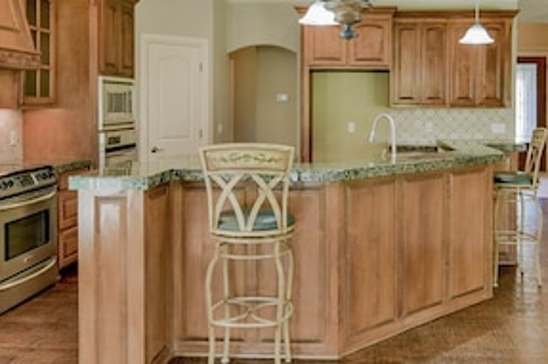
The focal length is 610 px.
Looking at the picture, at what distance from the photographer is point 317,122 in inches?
288

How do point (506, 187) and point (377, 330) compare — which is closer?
point (377, 330)

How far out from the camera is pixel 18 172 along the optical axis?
172 inches

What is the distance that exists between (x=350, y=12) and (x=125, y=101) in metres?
4.04

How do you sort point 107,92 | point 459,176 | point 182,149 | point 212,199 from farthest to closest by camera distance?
1. point 182,149
2. point 107,92
3. point 459,176
4. point 212,199

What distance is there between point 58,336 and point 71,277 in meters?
1.30

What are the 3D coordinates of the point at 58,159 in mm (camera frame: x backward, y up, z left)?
(-5465, 218, 1808)

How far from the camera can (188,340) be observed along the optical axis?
353 centimetres

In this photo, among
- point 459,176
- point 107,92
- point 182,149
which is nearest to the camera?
point 459,176

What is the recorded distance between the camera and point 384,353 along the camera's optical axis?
343 centimetres

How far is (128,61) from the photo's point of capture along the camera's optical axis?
591cm

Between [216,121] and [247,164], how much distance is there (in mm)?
4169

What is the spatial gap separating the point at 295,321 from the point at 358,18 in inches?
73.9

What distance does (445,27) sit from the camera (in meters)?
6.47

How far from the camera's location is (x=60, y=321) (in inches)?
164

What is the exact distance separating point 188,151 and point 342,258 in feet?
12.0

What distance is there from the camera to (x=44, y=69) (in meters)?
5.21

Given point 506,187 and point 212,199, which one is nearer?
point 212,199

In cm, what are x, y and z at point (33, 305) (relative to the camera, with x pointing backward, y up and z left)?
(-448, -82, 160)

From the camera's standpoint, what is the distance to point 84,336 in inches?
126

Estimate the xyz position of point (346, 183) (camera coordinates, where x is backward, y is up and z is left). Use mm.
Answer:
(-3312, -5, -401)

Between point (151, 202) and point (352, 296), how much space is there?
47.4 inches

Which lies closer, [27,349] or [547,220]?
[27,349]
